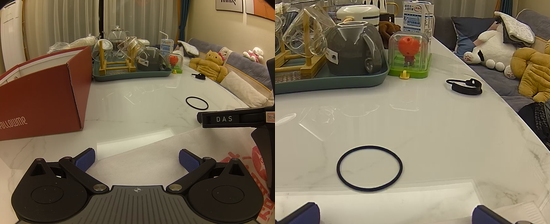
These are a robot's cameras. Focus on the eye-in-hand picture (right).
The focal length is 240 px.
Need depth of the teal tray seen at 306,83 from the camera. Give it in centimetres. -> Around 30.5 cm.
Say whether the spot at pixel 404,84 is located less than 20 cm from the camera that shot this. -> nope
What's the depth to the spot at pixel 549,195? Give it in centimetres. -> Looks like 17.1 cm.
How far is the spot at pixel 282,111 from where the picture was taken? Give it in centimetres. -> I'd estimate 26.4 cm.
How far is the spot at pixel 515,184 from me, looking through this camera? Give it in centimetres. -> 18.1 cm.
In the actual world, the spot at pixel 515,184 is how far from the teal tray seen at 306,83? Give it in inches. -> Approximately 11.2 in.
